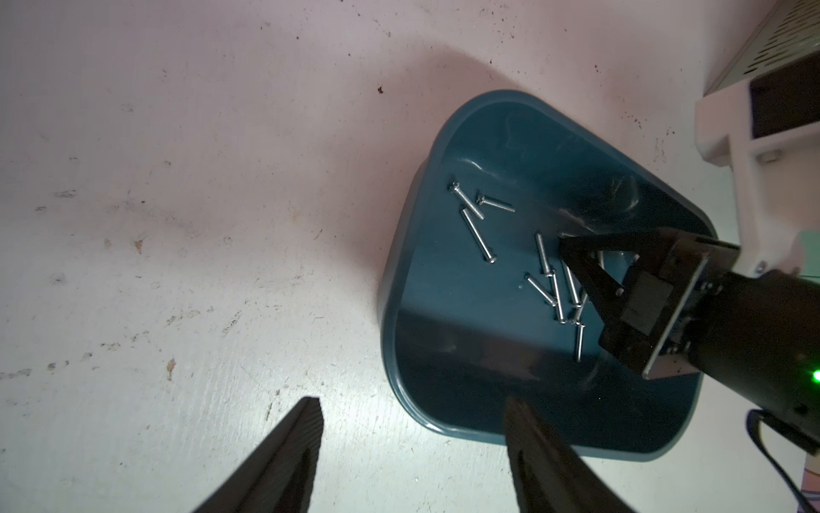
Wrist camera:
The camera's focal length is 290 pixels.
The side-to-side move that centers the gripper on the screws seen at 475,232 is five centimetres right.
The side-to-side move that centers the gripper on the whole storage box seen at 390,311 is one centimetre left.
Moving straight along its axis, the tool tip reaches the level of the screws seen at 475,232 after thirteen centimetres.
